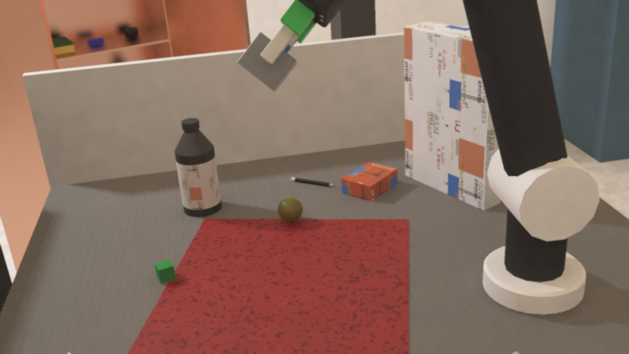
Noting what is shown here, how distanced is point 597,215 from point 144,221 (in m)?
0.77

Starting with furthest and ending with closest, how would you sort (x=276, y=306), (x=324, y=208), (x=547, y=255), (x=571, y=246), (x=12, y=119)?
(x=12, y=119) > (x=324, y=208) > (x=571, y=246) > (x=276, y=306) > (x=547, y=255)

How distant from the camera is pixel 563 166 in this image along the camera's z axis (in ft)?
2.67

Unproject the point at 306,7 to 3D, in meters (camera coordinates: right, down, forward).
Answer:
(-0.009, -0.179, 0.720)

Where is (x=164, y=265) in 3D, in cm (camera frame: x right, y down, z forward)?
(-22.4, 13.3, 101.9)

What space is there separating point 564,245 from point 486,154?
26.4 centimetres

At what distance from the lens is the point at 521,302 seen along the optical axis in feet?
2.91

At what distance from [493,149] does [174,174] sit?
0.64 meters

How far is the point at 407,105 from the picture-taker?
124.6cm

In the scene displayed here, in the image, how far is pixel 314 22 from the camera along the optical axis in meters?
0.79

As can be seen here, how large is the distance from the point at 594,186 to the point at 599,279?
0.632 feet

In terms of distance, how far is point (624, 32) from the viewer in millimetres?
2524

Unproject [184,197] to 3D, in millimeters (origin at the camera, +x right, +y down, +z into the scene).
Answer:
(-230, 37, 1205)

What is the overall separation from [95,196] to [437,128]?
0.66 m

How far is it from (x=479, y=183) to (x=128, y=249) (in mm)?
594

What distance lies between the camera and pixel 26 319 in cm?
95.8

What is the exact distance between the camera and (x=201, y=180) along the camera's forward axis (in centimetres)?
118.1

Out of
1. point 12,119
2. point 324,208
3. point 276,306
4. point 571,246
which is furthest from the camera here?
point 12,119

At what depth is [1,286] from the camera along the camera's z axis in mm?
1387

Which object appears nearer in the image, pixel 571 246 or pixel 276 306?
pixel 276 306

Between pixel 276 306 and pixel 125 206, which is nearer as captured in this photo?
pixel 276 306

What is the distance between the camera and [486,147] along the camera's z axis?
1113mm
